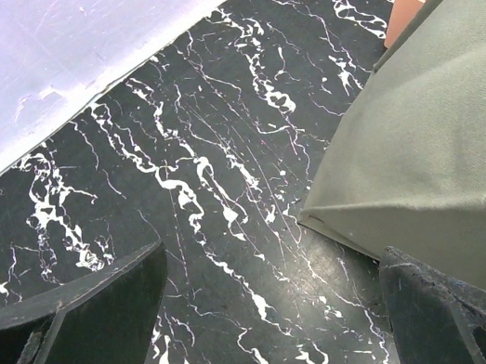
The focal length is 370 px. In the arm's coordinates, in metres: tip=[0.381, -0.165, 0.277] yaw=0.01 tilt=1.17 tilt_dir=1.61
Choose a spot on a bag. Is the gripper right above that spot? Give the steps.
Bag: pixel (468, 141)
Where the gripper would land: (295, 295)
Error right in the picture ≈ 0.094 m
Error up in the picture ≈ 0.057 m
Picture right, in the arm's axes = (cos(yaw), sin(yaw)) = (cos(0.01), sin(0.01)) = (1.000, 0.010)
Picture up, in the arm's axes = (-sin(yaw), cos(yaw)) = (-0.010, 1.000)
Move = error right · picture right + error up · picture up = 0.094 · (1.000, 0.010) + 0.057 · (-0.010, 1.000) = (0.093, 0.058) m
Goal = tip + move = (0.381, -0.165) + (0.093, 0.058) = (0.474, -0.107) m
Distance to move = √(0.093² + 0.058²) = 0.110 m
Lined up (within 0.02 m)? 0.110 ≥ 0.02, so no
